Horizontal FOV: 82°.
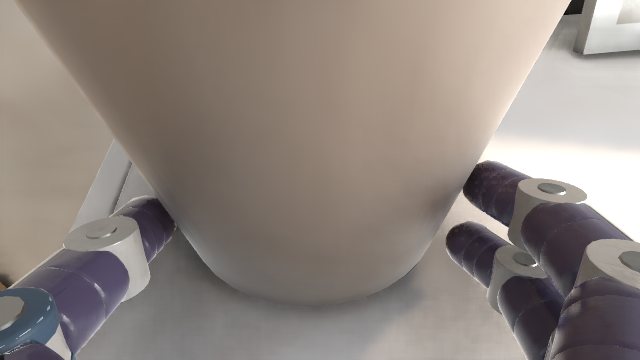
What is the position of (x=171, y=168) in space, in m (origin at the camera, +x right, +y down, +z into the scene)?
(-0.034, -0.003, 0.083)

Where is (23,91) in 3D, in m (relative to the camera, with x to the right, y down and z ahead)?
(-0.280, -0.083, 0.346)

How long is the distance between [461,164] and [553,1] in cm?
4.0

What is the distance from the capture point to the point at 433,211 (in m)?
0.105

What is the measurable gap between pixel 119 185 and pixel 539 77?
0.275m

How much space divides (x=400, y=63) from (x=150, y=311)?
12.1cm

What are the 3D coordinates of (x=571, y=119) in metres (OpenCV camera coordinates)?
(0.148, -0.036, 0.216)

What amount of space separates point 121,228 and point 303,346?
0.218 ft

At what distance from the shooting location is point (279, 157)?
0.231ft

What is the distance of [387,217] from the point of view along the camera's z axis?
9.3cm

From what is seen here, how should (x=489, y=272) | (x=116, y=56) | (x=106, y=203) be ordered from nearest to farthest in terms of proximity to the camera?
1. (x=116, y=56)
2. (x=489, y=272)
3. (x=106, y=203)

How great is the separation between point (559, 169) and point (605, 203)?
0.026m

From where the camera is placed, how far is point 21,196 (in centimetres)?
42.2

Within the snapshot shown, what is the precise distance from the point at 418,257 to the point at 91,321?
4.04 inches

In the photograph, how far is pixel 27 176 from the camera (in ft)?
1.332

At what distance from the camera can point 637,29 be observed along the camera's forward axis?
274 mm

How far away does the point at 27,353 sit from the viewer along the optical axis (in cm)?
6.4

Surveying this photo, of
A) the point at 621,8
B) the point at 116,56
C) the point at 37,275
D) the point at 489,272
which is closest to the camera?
the point at 116,56

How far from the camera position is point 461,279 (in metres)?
0.136

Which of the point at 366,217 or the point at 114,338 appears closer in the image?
the point at 366,217

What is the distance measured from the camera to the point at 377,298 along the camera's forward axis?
131mm

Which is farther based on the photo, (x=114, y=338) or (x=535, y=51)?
(x=114, y=338)
